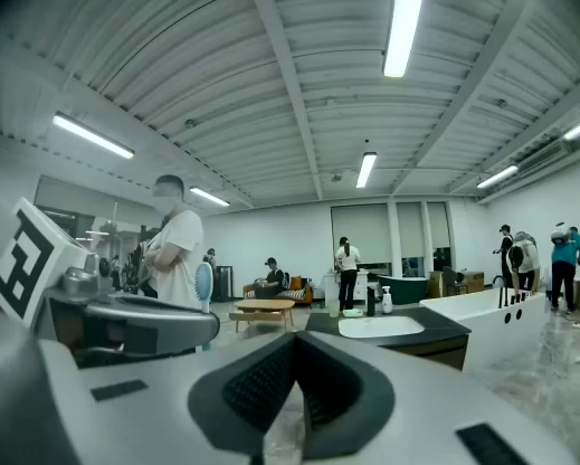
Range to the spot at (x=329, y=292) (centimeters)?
363.8

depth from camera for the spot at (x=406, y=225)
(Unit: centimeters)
400.7

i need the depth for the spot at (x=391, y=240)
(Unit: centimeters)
397.8

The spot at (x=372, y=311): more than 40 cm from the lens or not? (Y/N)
Y

